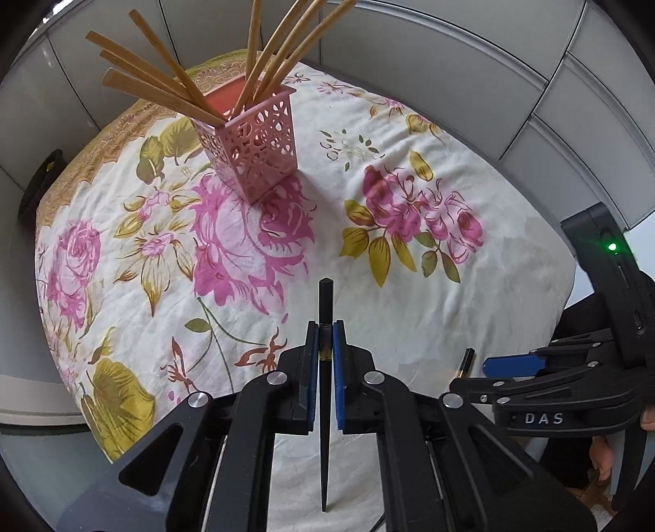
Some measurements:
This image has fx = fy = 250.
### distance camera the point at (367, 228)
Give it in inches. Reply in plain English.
The point at (367, 228) sits 9.0 inches from the camera.

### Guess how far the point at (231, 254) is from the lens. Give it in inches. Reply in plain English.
The z-distance from the camera to the point at (231, 254) is 8.7 inches.

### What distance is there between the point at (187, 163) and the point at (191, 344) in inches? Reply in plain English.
A straight line from the point at (187, 163) to the point at (191, 344) would be 8.7 inches long.

